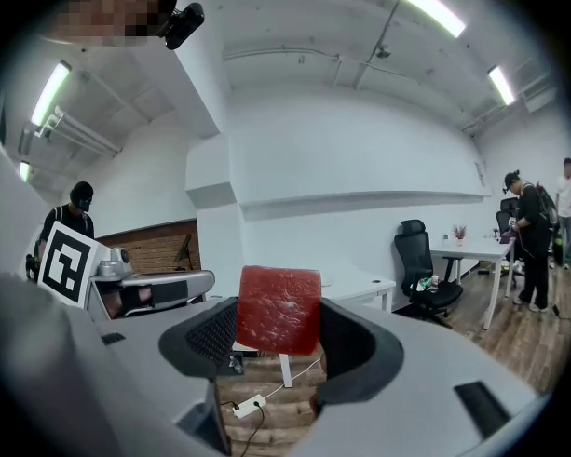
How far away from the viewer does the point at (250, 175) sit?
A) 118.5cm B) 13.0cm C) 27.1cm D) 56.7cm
A
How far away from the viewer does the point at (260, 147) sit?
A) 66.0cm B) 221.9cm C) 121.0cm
C
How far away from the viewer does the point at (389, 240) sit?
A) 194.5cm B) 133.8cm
B
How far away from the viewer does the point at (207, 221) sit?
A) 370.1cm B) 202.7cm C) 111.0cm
C
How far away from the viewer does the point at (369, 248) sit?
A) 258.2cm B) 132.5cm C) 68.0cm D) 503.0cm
B
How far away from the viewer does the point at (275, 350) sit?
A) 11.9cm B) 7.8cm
B
